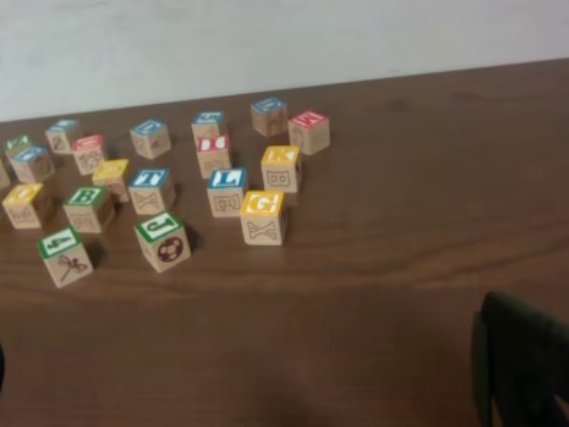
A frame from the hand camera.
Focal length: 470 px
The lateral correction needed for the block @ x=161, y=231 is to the left.
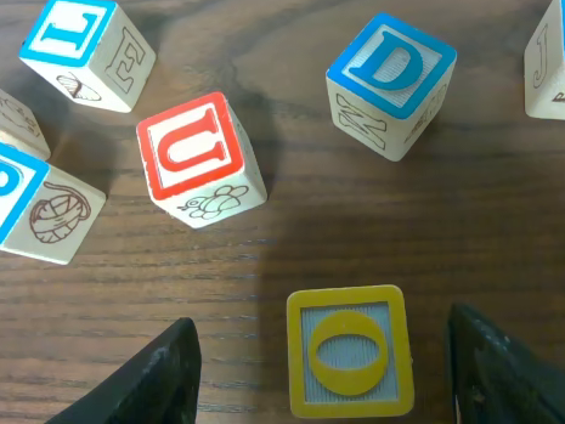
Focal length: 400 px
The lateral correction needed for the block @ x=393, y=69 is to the right.
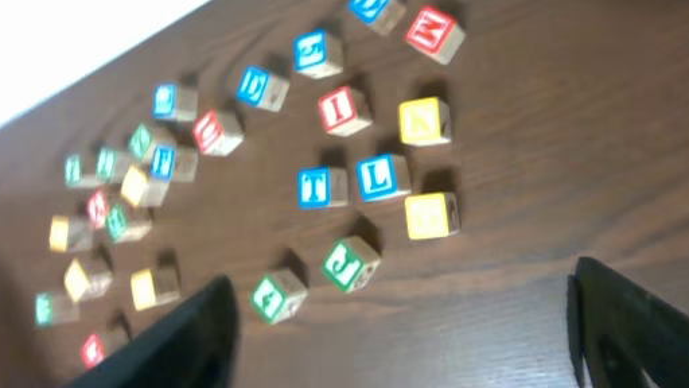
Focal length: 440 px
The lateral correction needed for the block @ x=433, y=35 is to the right.
